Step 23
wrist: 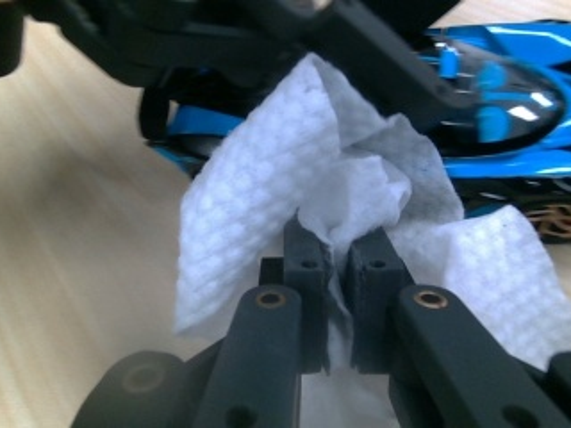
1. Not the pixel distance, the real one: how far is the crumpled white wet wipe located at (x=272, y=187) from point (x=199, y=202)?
0.6 in
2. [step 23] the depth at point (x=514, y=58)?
4.4 in
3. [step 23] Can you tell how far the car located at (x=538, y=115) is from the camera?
3.9 in
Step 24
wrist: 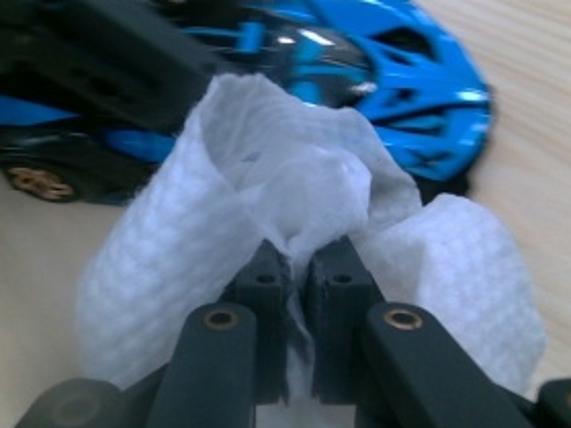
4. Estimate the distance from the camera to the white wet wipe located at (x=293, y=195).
3.1 in
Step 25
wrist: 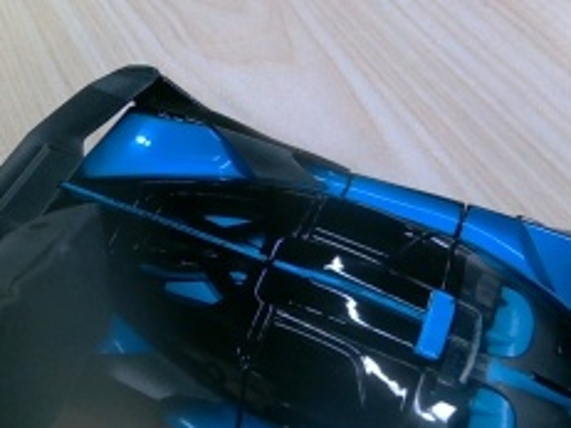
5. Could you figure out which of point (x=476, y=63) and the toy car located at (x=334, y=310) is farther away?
Point (x=476, y=63)
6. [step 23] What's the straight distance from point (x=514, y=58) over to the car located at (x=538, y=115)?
1.0 in
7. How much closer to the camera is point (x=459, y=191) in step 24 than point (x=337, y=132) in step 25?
1.5 in
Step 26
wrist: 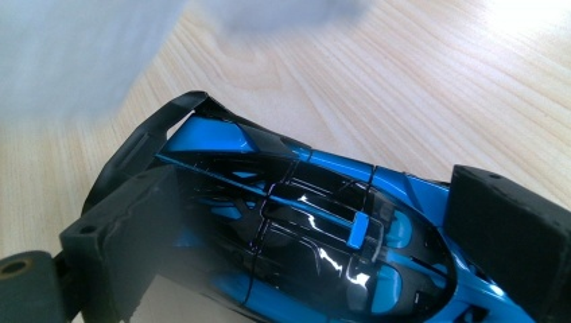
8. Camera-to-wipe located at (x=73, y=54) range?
7.7 in
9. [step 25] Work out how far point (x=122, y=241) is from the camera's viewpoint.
4.0 in
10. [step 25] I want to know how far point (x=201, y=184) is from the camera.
4.3 in
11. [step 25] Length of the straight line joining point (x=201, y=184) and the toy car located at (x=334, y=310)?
1.6 in
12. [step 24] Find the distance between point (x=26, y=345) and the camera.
4.3 in
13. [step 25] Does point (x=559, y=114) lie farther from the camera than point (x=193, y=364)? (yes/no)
Yes
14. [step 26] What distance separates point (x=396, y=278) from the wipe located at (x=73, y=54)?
9.2 in
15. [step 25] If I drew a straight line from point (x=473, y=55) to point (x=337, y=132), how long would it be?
2.0 in
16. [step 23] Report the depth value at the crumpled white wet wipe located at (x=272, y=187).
2.8 in
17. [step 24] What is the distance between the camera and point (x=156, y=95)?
3.4 in
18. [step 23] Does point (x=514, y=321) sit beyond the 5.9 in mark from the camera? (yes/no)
No
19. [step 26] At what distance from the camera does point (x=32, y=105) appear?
6.8 in
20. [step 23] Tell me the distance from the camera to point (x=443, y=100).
3.1 in
